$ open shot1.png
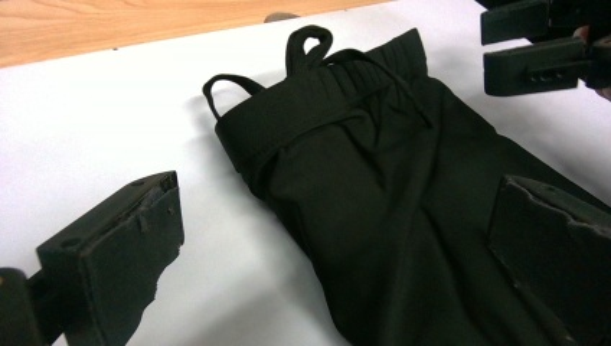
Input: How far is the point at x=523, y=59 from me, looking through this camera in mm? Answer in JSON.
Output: {"result_mm": 161}
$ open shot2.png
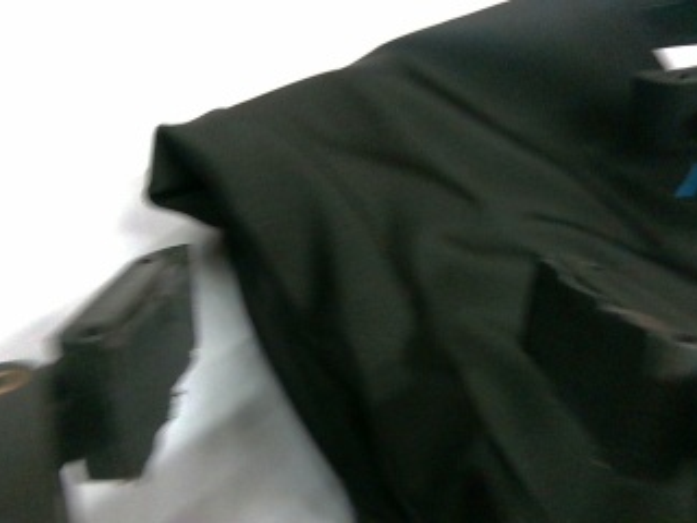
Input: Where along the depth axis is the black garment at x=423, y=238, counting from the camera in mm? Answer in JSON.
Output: {"result_mm": 145}
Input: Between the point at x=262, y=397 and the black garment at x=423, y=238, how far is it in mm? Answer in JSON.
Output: {"result_mm": 66}
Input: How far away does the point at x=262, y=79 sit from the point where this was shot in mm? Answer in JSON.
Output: {"result_mm": 177}
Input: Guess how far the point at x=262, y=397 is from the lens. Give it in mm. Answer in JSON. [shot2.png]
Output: {"result_mm": 118}
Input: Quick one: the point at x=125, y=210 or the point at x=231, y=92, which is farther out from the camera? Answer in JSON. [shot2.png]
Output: {"result": "point at x=231, y=92"}
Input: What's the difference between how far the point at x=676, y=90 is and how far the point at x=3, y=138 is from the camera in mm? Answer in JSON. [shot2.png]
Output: {"result_mm": 37}
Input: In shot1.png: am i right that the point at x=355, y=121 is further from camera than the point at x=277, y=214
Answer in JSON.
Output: {"result": true}
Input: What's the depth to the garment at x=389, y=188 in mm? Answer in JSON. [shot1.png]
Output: {"result_mm": 165}
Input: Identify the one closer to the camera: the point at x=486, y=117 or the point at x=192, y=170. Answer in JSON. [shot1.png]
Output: {"result": "point at x=192, y=170"}
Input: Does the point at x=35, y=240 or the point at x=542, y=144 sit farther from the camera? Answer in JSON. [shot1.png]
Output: {"result": "point at x=542, y=144"}
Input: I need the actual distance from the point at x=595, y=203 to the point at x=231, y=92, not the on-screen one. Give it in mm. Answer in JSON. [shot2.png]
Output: {"result_mm": 143}
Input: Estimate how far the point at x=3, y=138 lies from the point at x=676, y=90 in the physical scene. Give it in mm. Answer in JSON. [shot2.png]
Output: {"result_mm": 219}
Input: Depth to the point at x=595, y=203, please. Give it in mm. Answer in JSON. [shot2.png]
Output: {"result_mm": 185}
